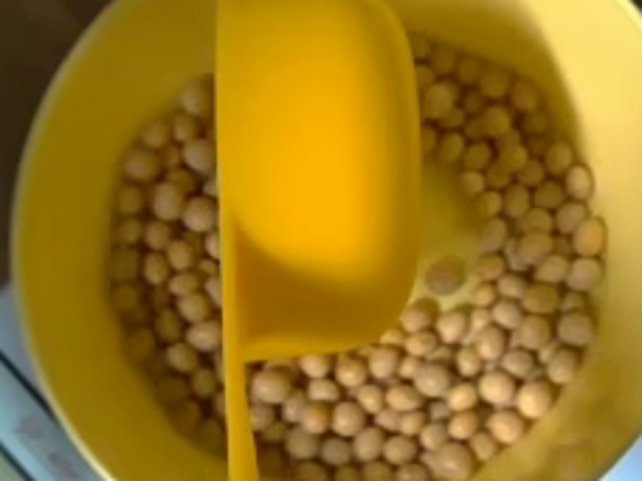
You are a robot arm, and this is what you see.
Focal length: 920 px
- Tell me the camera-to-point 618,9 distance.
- 152 millimetres
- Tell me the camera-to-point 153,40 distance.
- 181 millimetres
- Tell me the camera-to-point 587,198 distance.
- 184 millimetres
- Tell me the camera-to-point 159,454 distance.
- 168 millimetres
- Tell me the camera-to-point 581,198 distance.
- 184 millimetres
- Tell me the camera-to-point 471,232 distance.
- 191 millimetres
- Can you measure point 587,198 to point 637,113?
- 29 millimetres
